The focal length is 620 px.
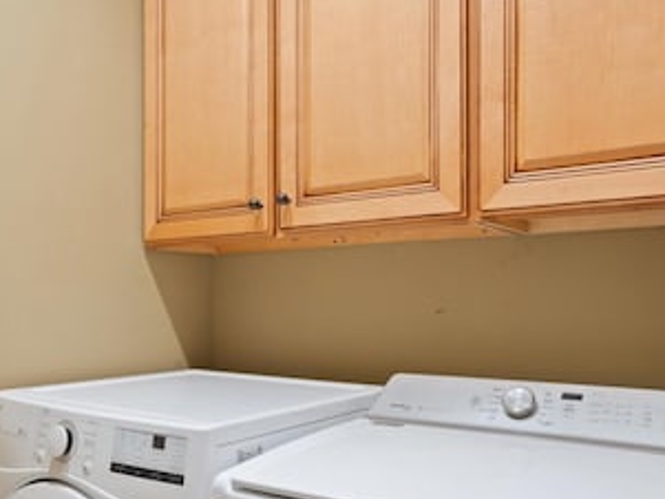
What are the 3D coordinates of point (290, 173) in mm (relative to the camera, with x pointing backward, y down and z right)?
(-1575, -182, -111)

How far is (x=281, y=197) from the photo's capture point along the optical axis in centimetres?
158

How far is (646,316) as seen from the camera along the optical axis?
1494 mm

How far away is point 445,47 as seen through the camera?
139 cm

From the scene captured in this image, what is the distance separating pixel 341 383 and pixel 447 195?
0.68 metres

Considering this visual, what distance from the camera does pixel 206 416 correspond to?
1.18 metres

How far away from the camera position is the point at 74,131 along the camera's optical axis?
166 centimetres

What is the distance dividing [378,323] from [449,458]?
729 mm

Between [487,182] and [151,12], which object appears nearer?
[487,182]

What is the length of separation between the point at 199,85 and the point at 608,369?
4.15 ft

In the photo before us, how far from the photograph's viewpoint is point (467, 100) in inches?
54.2

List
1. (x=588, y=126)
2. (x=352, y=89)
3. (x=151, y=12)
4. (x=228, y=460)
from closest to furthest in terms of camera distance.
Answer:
(x=228, y=460), (x=588, y=126), (x=352, y=89), (x=151, y=12)

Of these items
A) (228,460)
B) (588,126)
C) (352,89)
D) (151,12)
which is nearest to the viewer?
(228,460)

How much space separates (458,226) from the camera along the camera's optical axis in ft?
4.84

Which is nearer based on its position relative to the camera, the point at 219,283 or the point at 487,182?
the point at 487,182

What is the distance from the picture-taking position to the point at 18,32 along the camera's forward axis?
1.55m

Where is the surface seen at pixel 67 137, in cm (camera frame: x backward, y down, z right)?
(-165, -29, -71)

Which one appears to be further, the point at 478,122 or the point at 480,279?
the point at 480,279

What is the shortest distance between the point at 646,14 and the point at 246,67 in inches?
34.8

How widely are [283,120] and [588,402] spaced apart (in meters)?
0.94

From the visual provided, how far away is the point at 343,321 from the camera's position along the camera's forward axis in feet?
6.11

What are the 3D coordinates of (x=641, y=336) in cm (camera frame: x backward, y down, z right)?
(-149, 21, 69)

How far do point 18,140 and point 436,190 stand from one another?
1.02m
